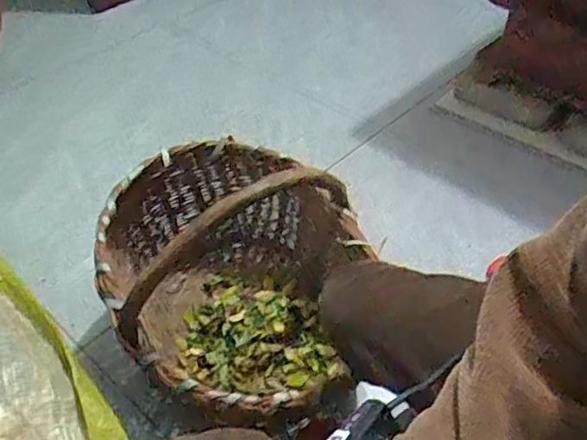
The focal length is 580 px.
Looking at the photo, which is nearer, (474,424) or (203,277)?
(474,424)

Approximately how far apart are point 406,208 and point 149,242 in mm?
506

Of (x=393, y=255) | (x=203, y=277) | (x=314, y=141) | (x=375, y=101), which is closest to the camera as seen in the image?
(x=203, y=277)

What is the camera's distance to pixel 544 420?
0.955ft

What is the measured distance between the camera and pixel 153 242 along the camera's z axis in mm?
947

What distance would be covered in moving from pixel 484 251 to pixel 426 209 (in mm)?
139

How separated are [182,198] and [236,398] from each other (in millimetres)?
380

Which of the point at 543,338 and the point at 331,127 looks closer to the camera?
the point at 543,338

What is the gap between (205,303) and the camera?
35.90 inches

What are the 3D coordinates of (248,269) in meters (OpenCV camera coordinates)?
(-0.075, 0.082, 0.960)

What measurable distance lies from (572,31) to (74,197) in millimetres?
1100

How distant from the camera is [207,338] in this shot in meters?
0.862

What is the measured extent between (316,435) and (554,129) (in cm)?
88.0

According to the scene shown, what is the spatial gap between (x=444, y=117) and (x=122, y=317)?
3.014ft

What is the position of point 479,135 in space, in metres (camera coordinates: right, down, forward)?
(0.411, -0.188, 1.286)

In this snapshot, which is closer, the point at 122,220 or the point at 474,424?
the point at 474,424

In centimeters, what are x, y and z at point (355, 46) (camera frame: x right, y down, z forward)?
(18.2, -51.2, 171.4)

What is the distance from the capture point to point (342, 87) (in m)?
1.514

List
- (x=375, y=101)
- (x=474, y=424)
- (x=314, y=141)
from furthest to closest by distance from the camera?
(x=375, y=101) → (x=314, y=141) → (x=474, y=424)

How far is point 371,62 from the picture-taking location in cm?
171.4

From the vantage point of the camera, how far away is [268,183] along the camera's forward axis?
64.6cm

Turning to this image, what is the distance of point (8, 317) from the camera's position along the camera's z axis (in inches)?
21.48

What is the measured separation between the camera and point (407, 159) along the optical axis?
125.9 centimetres
